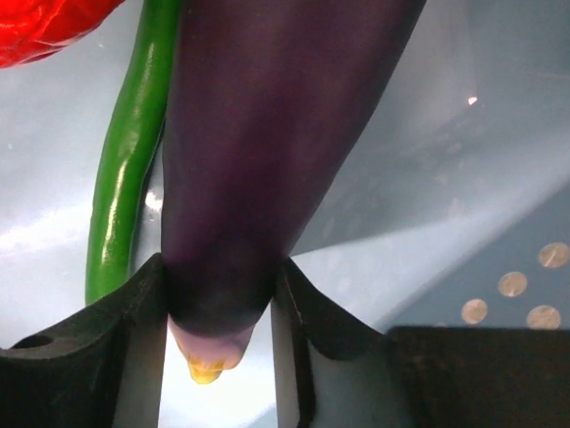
**Question:** How far does the spot at 356,218 lie from the point of view of this shot in inches? No need to be exact. Return JSON.
**Answer:** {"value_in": 6}

**Question:** From this vantage point, how far off is the spot at 212,243 in inches? No need to be exact. Return JSON.
**Answer:** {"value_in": 4}

**Question:** For this image, determine the depth of the spot at 46,230. (in inches) No need to be exact. Return JSON.
**Answer:** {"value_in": 6}

**Question:** distance from camera to the spot at 469,23 in inches? No need to be exact. Return JSON.
**Answer:** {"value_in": 5}

